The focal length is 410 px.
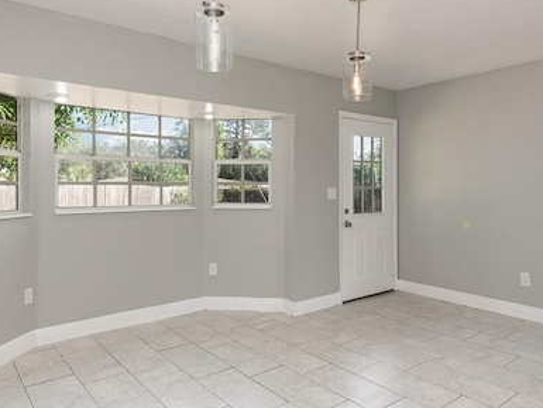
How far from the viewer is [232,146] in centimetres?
446

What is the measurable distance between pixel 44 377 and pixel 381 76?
4.18 metres

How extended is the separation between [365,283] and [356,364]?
1.92 metres

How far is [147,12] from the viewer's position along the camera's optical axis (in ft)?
9.38

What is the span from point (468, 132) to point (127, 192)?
12.2ft

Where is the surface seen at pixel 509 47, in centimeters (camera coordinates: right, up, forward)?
(209, 138, 363)

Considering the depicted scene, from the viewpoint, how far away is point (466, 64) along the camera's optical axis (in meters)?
4.14

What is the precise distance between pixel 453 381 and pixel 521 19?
262cm

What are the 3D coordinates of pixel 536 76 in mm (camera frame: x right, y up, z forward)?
(2574, 1241, 4038)

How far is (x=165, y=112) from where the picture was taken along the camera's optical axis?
393 centimetres

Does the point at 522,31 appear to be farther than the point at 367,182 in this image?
No

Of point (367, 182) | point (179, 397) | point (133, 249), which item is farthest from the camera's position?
point (367, 182)

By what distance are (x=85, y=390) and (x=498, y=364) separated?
293 cm

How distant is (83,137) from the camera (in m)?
3.73

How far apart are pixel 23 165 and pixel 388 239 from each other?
4052 millimetres

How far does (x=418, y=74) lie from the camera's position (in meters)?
4.47

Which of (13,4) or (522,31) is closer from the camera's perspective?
(13,4)

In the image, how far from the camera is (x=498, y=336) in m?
3.74

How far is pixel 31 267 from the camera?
336cm

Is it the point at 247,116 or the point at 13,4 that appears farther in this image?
the point at 247,116

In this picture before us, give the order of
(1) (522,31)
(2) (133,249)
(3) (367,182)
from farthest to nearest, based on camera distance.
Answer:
1. (3) (367,182)
2. (2) (133,249)
3. (1) (522,31)

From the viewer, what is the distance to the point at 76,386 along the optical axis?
2.78 metres

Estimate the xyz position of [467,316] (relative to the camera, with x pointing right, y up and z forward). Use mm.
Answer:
(1983, -1134, 4288)
